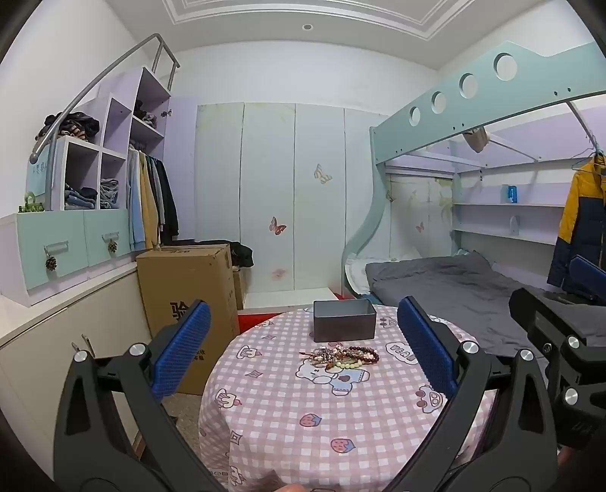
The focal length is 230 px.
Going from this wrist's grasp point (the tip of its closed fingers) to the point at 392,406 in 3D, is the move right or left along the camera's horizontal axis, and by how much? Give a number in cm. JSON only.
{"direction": "right", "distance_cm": 13.4}

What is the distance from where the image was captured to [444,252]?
1.915 metres

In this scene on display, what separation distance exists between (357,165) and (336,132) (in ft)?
1.001

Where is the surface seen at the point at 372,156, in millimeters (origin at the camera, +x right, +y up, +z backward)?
(540, 612, -1737)

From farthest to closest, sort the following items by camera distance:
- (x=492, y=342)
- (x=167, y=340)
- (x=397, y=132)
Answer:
1. (x=397, y=132)
2. (x=492, y=342)
3. (x=167, y=340)

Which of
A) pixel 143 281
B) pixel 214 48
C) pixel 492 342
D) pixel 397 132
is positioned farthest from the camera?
pixel 214 48

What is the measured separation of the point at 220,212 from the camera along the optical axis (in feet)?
5.320

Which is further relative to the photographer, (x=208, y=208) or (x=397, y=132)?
(x=208, y=208)

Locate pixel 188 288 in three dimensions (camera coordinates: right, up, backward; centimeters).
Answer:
(-52.4, -24.9, -94.2)

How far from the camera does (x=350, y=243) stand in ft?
5.791

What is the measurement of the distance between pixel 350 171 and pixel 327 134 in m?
0.336

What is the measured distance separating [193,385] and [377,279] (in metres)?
1.306

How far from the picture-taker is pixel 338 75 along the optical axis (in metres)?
1.675

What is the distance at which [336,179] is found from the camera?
5.671 ft

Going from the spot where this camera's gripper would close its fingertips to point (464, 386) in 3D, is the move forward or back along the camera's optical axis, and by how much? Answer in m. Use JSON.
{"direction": "back", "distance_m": 0.085}

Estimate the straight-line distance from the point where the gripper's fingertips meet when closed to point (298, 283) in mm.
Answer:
1663

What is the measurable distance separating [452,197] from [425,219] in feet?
1.331

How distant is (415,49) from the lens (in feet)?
5.091

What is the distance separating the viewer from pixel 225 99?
61.19 inches

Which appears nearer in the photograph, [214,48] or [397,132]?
[397,132]

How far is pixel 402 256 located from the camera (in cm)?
185.2

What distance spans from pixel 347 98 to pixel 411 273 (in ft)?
4.805

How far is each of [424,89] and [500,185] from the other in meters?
1.218

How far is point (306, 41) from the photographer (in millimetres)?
1601

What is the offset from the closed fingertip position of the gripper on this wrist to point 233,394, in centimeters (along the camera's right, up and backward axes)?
(-11.7, -23.1, -17.6)

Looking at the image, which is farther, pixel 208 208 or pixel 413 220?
pixel 413 220

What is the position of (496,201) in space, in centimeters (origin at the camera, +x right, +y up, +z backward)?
(150.0, 24.5, -136.4)
